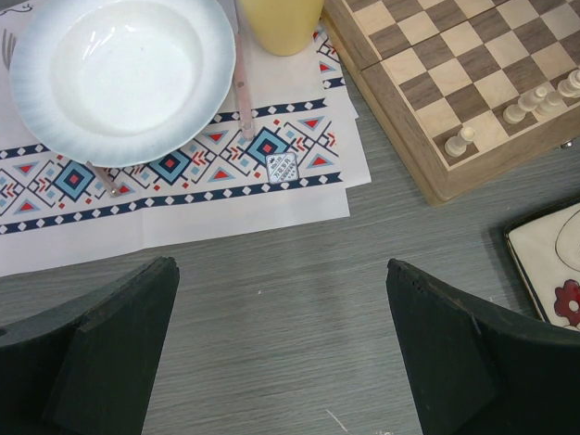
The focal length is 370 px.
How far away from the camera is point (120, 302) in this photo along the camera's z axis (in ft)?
0.321

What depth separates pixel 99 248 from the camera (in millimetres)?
337

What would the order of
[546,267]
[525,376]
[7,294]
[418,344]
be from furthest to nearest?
[7,294] > [546,267] > [418,344] > [525,376]

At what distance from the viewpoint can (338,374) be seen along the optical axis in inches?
12.15

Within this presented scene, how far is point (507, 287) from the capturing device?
1.041ft

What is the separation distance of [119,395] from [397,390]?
267 millimetres

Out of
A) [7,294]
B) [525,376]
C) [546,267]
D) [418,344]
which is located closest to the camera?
[525,376]

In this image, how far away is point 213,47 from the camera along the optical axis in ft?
1.116

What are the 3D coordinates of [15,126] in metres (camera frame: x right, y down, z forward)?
(-0.279, -0.092, 0.366)

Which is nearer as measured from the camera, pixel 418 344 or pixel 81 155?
pixel 418 344

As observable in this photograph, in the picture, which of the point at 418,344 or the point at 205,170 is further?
the point at 205,170

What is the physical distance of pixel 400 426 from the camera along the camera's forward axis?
298 millimetres

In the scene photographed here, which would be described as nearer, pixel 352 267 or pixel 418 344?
pixel 418 344

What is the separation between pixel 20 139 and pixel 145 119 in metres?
0.134

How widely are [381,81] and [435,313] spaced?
0.927 feet

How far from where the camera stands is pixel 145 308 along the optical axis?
11.5 cm

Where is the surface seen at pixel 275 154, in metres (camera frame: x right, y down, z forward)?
(-0.014, -0.060, 0.350)

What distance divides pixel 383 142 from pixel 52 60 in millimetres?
327

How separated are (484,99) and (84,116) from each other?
0.372 metres

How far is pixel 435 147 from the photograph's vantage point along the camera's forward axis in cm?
32.1

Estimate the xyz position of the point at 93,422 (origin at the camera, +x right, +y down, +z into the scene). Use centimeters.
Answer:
(-4.6, 4.8, 8.4)

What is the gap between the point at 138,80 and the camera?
0.360 metres

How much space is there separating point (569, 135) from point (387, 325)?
23.1 centimetres
